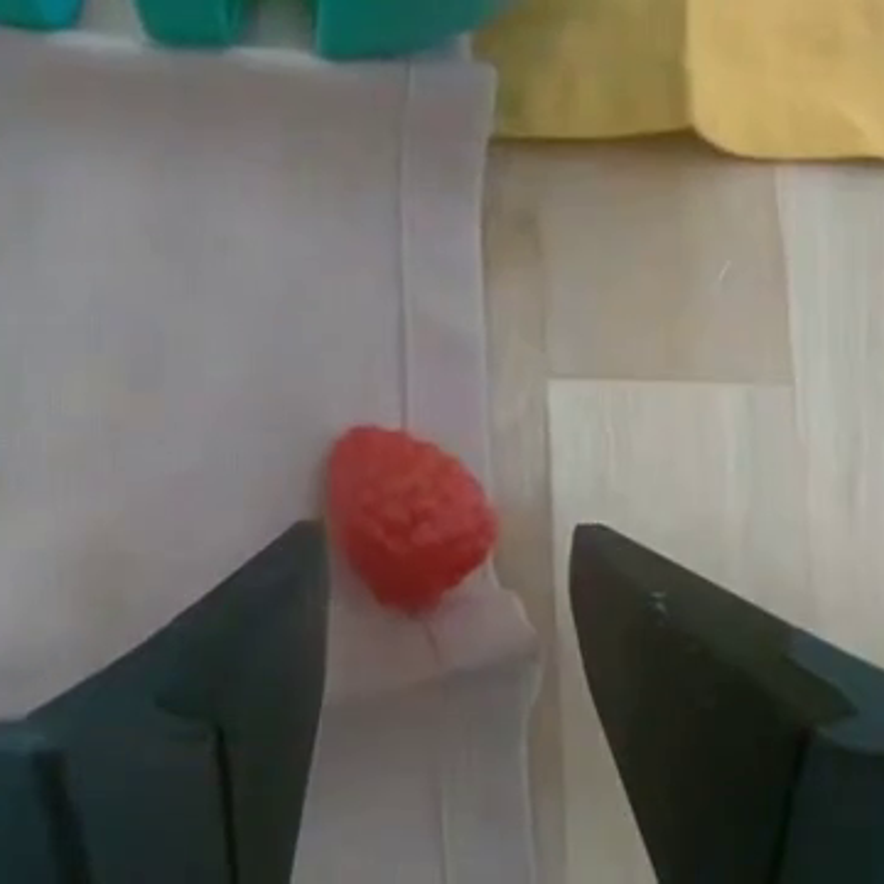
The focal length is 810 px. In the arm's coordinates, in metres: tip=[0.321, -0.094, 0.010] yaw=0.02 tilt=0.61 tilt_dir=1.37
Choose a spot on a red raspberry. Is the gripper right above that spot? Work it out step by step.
Red raspberry: pixel (408, 519)
Spot straight below the gripper: (427, 580)
Gap right in the picture: about -0.003 m
Gap up in the picture: about 0.008 m
Picture right, in the arm's axes = (cos(yaw), sin(yaw)) = (cos(0.02), sin(0.02)) = (1.000, 0.020)
Picture up, in the arm's axes = (-sin(yaw), cos(yaw)) = (-0.020, 1.000)
Move = gap right * picture right + gap up * picture up = -0.003 * (1.000, 0.020) + 0.008 * (-0.020, 1.000) = (-0.003, 0.008) m
New position = tip + move = (0.321, -0.094) + (-0.003, 0.008) = (0.318, -0.086) m
Length of the move = sqrt((-0.003)^2 + 0.008^2) = 0.009 m
Lined up (within 0.02 m)? 0.009 < 0.02, so yes
